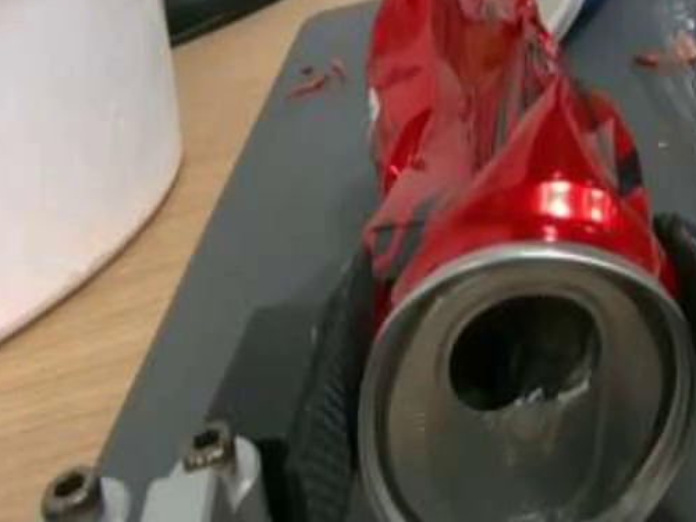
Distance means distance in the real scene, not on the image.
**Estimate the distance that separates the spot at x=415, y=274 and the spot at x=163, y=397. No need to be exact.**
12 cm.

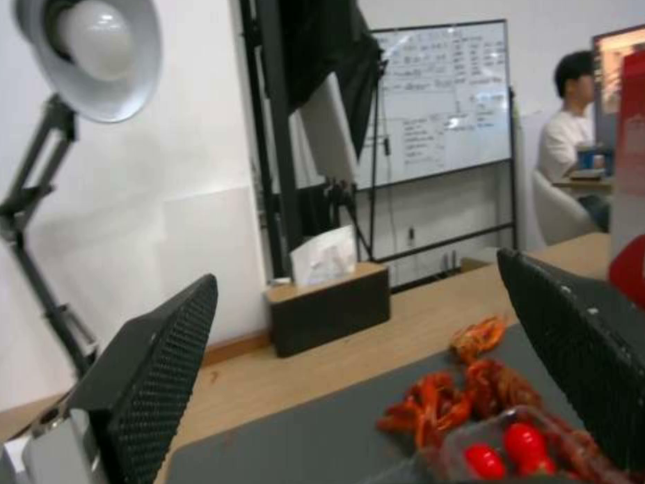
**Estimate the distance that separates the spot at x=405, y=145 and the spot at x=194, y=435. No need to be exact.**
244 cm.

